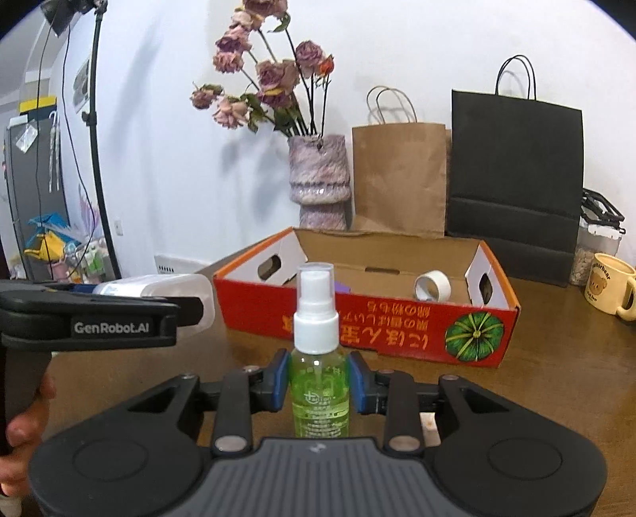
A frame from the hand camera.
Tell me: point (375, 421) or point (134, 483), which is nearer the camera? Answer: Point (134, 483)
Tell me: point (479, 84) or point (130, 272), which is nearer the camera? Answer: Point (479, 84)
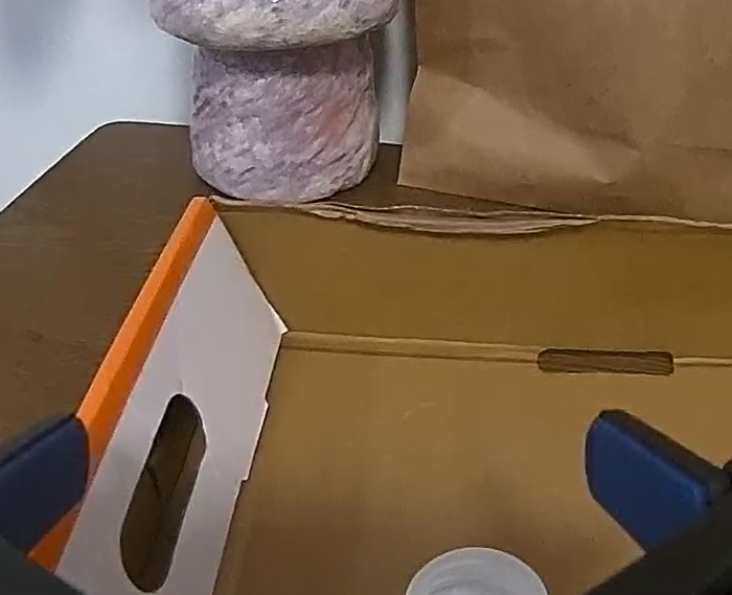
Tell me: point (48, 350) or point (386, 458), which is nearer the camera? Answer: Point (386, 458)
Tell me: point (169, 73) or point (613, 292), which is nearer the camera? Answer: Point (613, 292)
